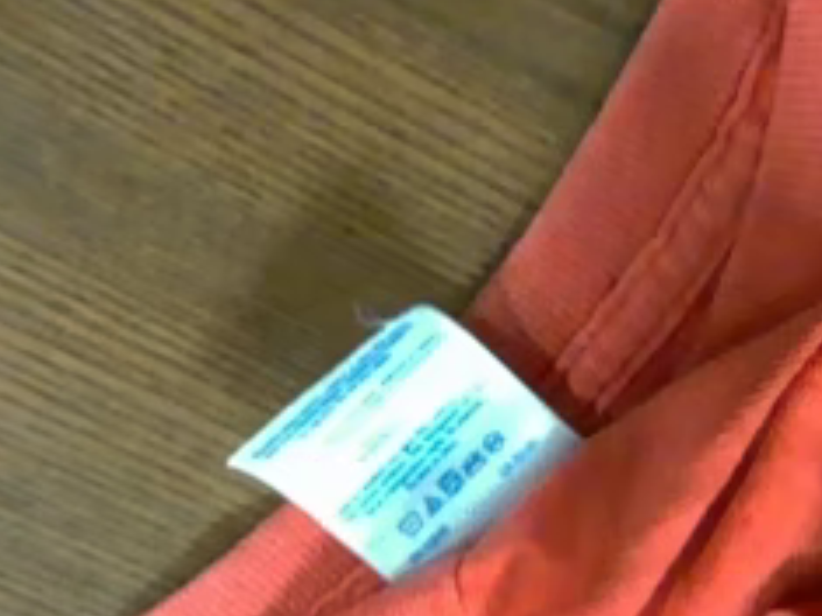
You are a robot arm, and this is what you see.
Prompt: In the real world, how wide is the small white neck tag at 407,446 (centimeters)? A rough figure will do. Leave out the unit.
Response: 3

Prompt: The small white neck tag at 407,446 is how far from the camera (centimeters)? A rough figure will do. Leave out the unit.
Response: 15

